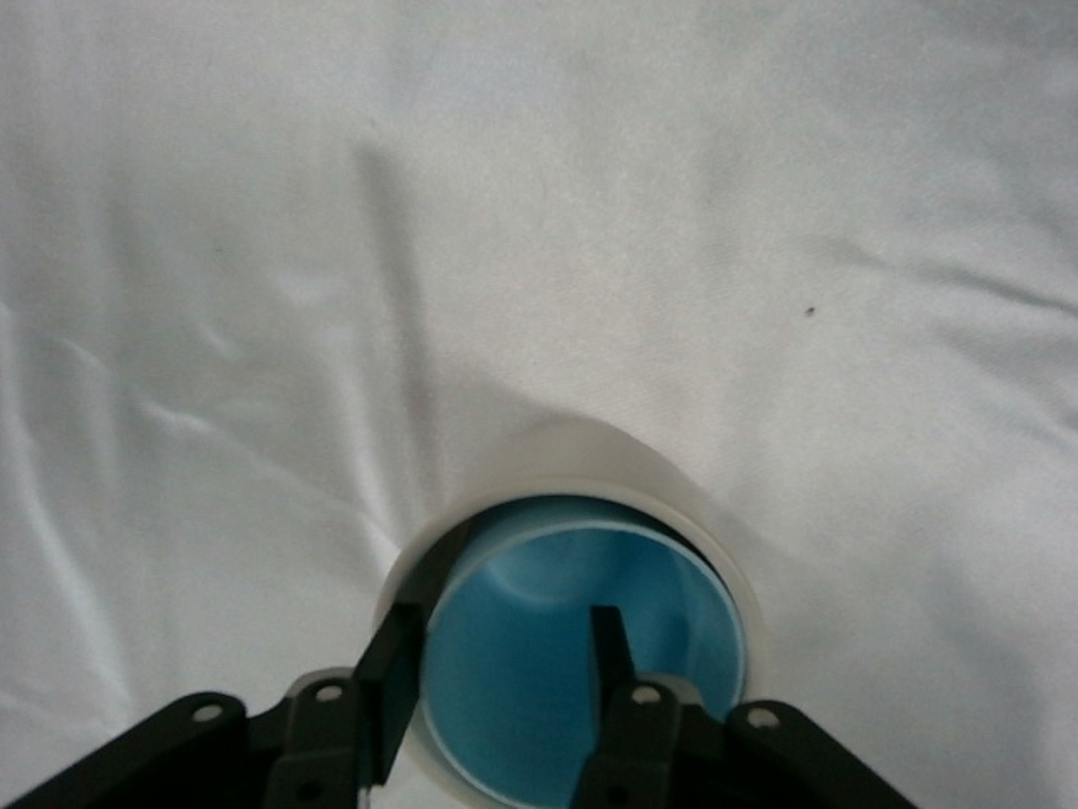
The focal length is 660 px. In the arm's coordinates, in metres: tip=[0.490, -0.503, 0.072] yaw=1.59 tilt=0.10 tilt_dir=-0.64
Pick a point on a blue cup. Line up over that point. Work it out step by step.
Blue cup: at (556, 675)
Going straight down, the gripper lands at: (524, 565)
Error right in the image ≈ 0.012 m
Error up in the image ≈ -0.023 m
Image right, in the arm's axes = (cos(yaw), sin(yaw)) = (cos(1.59), sin(1.59)) = (-0.019, 1.000)
Image up, in the arm's axes = (-sin(yaw), cos(yaw)) = (-1.000, -0.019)
Move = error right × image right + error up × image up = 0.012 × (-0.019, 1.000) + (-0.023) × (-1.000, -0.019) = (0.023, 0.012) m
New position = tip + move = (0.490, -0.503) + (0.023, 0.012) = (0.513, -0.491) m
Length of the move = √(0.023² + 0.012²) = 0.026 m
Lined up already (within 0.02 m)? 0.026 ≥ 0.02, so no
